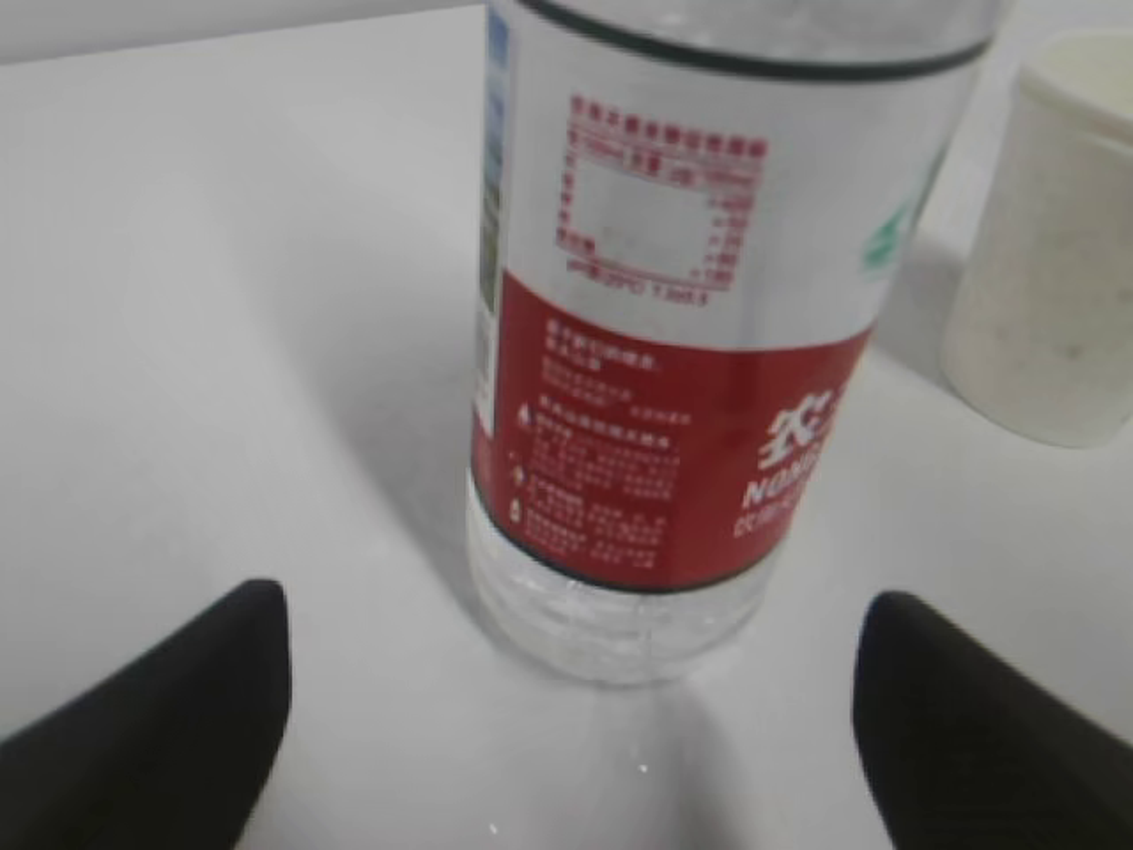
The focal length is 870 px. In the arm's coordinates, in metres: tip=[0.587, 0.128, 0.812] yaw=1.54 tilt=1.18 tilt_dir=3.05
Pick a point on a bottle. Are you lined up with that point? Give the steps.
Bottle: pixel (710, 169)
Where the gripper would land if it went straight down: (545, 767)
Gap right in the image: about 0.002 m
Gap up in the image: about 0.019 m
Image right, in the arm's axes = (cos(yaw), sin(yaw)) = (cos(1.54), sin(1.54)) = (0.031, 1.000)
Image up, in the arm's axes = (-sin(yaw), cos(yaw)) = (-1.000, 0.031)
Move = gap right * image right + gap up * image up = 0.002 * (0.031, 1.000) + 0.019 * (-1.000, 0.031) = (-0.019, 0.003) m
New position = tip + move = (0.587, 0.128) + (-0.019, 0.003) = (0.568, 0.131) m
Distance to move = sqrt((-0.019)^2 + 0.003^2) = 0.019 m
Lined up (within 0.02 m)? 0.019 < 0.02, so yes
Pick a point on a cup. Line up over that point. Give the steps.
Cup: pixel (1040, 326)
Where the gripper would land if it went straight down: (545, 767)
Gap right in the image: about 0.105 m
Gap up in the image: about 0.093 m
Image right, in the arm's axes = (cos(yaw), sin(yaw)) = (cos(1.54), sin(1.54)) = (0.031, 1.000)
Image up, in the arm's axes = (-sin(yaw), cos(yaw)) = (-1.000, 0.031)
Move = gap right * image right + gap up * image up = 0.105 * (0.031, 1.000) + 0.093 * (-1.000, 0.031) = (-0.090, 0.108) m
New position = tip + move = (0.587, 0.128) + (-0.090, 0.108) = (0.497, 0.236) m
Distance to move = sqrt((-0.090)^2 + 0.108^2) = 0.141 m
Lined up already (within 0.02 m)? 0.141 >= 0.02, so no
